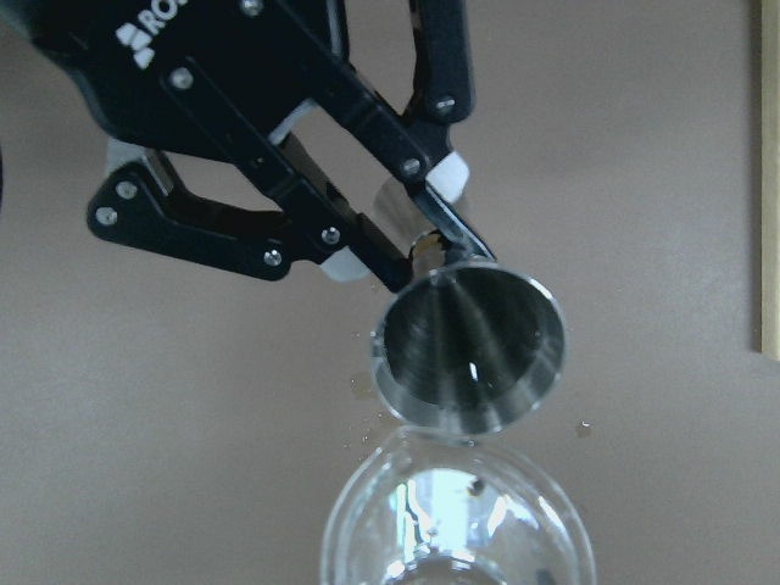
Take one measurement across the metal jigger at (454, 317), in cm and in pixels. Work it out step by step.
Actual size ≈ 4.0 cm
Edges: (395, 299), (564, 352)
Apparent size = √((564 − 395)² + (352 − 299)²) = 177 px
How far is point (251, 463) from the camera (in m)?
0.413
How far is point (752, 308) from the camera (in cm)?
40.7
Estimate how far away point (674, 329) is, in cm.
40.7
